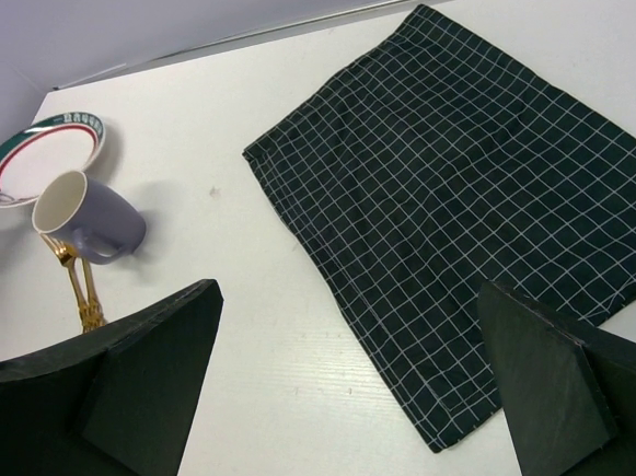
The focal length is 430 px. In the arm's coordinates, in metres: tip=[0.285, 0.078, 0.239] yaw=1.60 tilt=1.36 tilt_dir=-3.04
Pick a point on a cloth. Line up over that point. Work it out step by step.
Cloth: pixel (482, 208)
Where the gripper would land: (453, 383)
Error right in the picture ~ 0.043 m
Error up in the picture ~ 0.151 m
Picture right, in the arm's axes = (cos(yaw), sin(yaw)) = (cos(1.60), sin(1.60)) = (-0.029, 1.000)
Picture up, in the arm's axes = (-sin(yaw), cos(yaw)) = (-1.000, -0.029)
Move = error right * picture right + error up * picture up = 0.043 * (-0.029, 1.000) + 0.151 * (-1.000, -0.029) = (-0.152, 0.039) m
Target = tip + move = (0.285, 0.078) + (-0.152, 0.039) = (0.133, 0.117) m
Length of the move = sqrt((-0.152)**2 + 0.039**2) = 0.157 m
Lined up already (within 0.02 m)? 0.157 >= 0.02, so no
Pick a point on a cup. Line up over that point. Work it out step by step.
Cup: pixel (88, 217)
Where the gripper would land: (453, 383)
Error right in the picture ~ -0.364 m
Error up in the picture ~ 0.181 m
Picture right, in the arm's axes = (cos(yaw), sin(yaw)) = (cos(1.60), sin(1.60)) = (-0.029, 1.000)
Picture up, in the arm's axes = (-sin(yaw), cos(yaw)) = (-1.000, -0.029)
Move = error right * picture right + error up * picture up = -0.364 * (-0.029, 1.000) + 0.181 * (-1.000, -0.029) = (-0.170, -0.369) m
Target = tip + move = (0.285, 0.078) + (-0.170, -0.369) = (0.115, -0.291) m
Length of the move = sqrt((-0.170)**2 + (-0.369)**2) = 0.406 m
Lined up already (within 0.02 m)? 0.406 >= 0.02, so no
